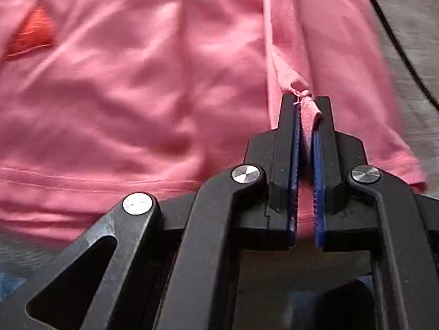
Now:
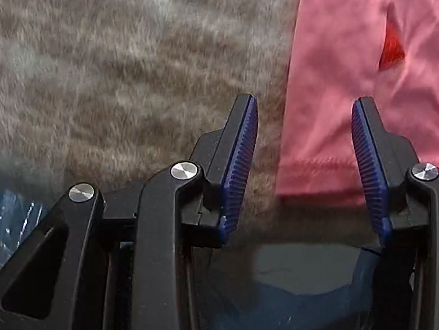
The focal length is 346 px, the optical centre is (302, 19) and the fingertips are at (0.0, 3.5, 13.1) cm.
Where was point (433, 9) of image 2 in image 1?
out of view
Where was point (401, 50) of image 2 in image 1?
[50, 35]
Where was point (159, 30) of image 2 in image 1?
out of view
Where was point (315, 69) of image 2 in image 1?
out of view
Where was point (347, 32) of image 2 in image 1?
out of view
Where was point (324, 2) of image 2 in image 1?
out of view
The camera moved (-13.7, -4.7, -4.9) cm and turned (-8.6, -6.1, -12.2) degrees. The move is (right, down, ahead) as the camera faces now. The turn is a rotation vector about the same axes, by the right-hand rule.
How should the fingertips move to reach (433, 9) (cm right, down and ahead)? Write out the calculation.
Match in image 1: out of view, so can't triangulate
Depth ≈ 19.6 cm
Right of the camera ≈ 7.8 cm
Down from the camera ≈ -0.6 cm
From the fingertips = (right, down, depth) - fingertips = (7.8, -0.6, 19.6) - (0.0, 3.5, 13.1) = (7.8, -4.1, 6.5) cm
Would closing now pinch that exact spot? no
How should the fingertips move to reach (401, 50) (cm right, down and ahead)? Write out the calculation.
Match in image 1: (50, 35)
Lens distortion: too large to triangulate
Depth ≈ 17.0 cm
Right of the camera ≈ 5.0 cm
Down from the camera ≈ 1.6 cm
From the fingertips = (right, down, depth) - fingertips = (5.0, 1.6, 17.0) - (0.0, 3.5, 13.1) = (5.0, -1.9, 3.9) cm
Would closing now pinch that exact spot? no
